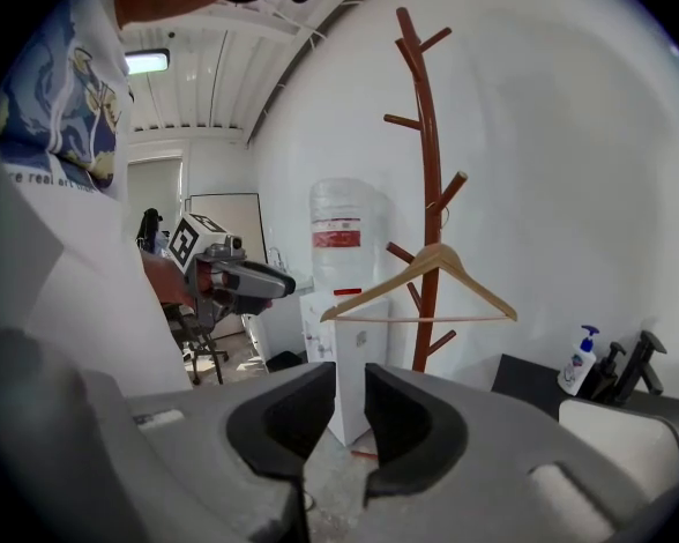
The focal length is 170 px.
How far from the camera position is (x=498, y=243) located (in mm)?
369

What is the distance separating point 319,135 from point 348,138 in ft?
0.99

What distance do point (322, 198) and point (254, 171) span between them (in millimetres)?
2457

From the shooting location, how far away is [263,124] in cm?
182.5

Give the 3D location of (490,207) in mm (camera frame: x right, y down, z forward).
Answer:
(412, -182, 370)

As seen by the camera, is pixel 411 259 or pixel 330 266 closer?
pixel 411 259

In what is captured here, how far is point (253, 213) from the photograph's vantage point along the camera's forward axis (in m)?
2.25

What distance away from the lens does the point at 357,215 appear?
0.59m

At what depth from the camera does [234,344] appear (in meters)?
1.76

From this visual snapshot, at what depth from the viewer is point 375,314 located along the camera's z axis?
2.212 feet

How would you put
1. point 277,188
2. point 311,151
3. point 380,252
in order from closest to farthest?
point 380,252, point 311,151, point 277,188

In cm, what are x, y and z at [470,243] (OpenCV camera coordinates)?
(38.5, -8.7, 43.3)

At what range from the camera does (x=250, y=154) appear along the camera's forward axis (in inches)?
93.11

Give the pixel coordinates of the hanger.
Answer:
(476, 283)

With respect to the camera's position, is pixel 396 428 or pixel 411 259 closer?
pixel 396 428

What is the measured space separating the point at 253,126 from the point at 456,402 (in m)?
3.13

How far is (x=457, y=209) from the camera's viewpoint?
1.462 feet

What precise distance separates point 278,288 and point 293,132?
4.990 ft
